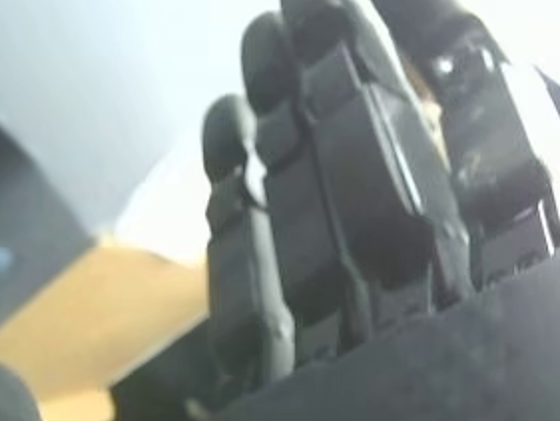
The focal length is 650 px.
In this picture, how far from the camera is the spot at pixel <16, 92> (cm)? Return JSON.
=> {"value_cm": 24.9}
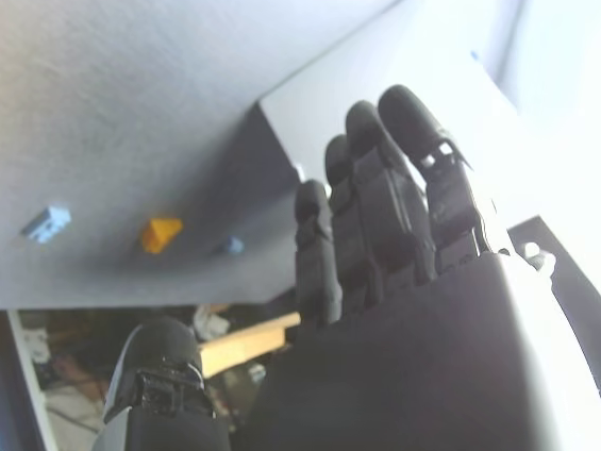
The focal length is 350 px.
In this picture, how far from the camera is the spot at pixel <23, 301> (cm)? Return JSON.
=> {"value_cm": 38.5}
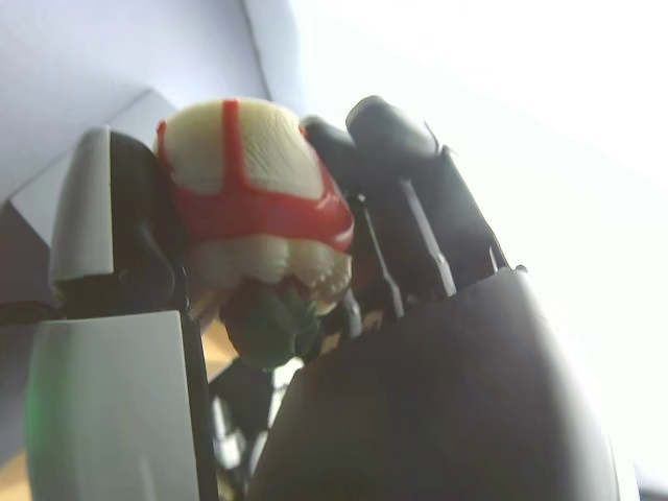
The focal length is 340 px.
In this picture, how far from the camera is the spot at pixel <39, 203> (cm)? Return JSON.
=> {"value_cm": 25.0}
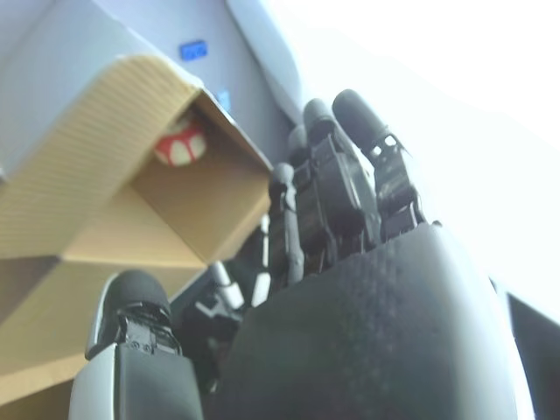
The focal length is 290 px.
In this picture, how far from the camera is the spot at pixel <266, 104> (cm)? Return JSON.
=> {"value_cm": 49.5}
